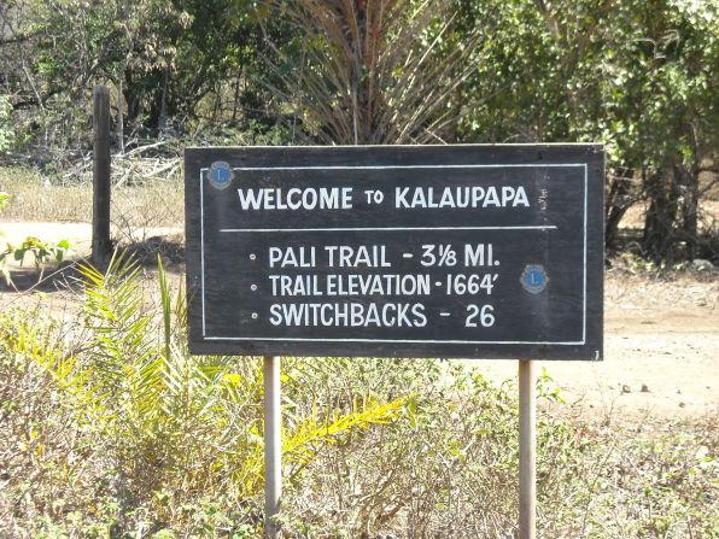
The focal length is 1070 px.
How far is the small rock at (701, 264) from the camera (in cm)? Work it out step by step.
Endpoints: (690, 266), (714, 266)
Actual size ≈ 29.2 cm
Size in pixels = 714 − 690 = 24 px
Distance = focal length × actual size ÷ size in pixels = 1070 × 29.2 ÷ 24 = 1301.8 cm
